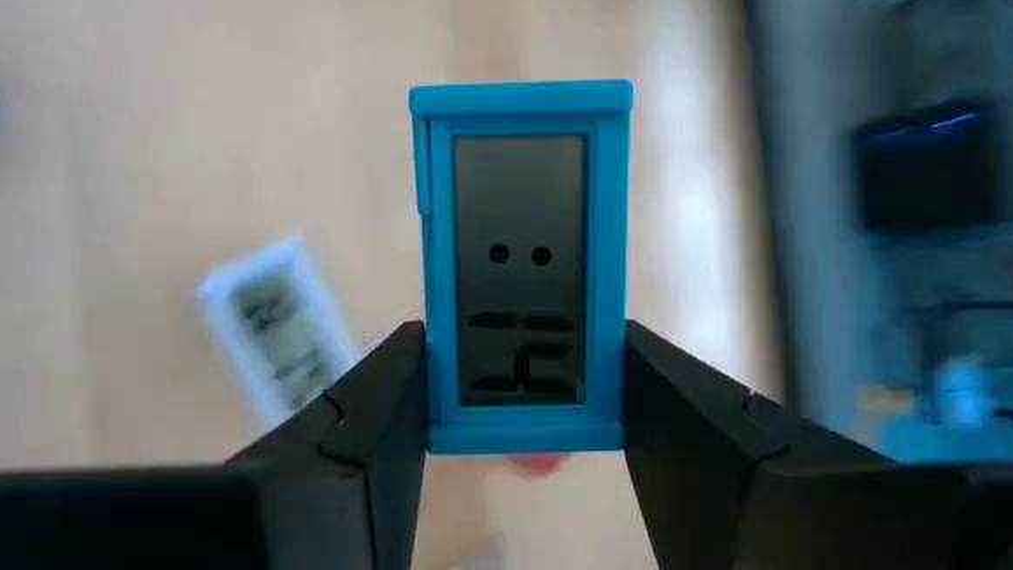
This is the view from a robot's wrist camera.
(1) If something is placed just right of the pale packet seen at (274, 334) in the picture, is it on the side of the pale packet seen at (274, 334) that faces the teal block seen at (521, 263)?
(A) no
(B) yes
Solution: B
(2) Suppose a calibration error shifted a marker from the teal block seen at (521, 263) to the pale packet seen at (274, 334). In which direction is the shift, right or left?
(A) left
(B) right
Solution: A
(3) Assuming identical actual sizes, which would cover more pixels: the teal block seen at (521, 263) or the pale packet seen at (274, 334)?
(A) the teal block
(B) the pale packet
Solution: A
